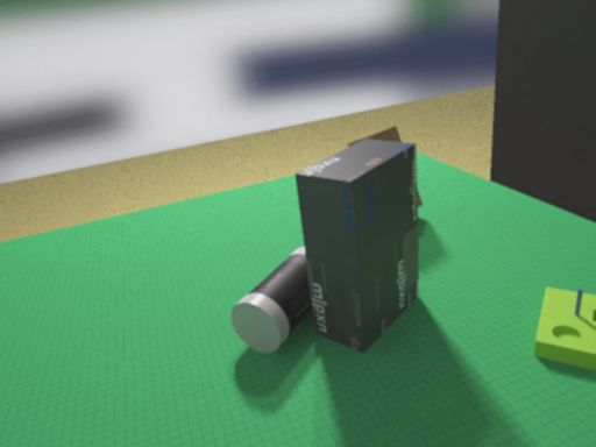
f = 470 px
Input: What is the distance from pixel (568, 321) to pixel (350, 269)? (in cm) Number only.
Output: 19.3
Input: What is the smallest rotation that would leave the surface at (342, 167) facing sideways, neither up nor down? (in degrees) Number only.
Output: 90
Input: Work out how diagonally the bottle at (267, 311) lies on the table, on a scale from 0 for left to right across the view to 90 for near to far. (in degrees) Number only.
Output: 60
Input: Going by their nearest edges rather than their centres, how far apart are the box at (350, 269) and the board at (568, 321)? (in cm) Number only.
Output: 11.3
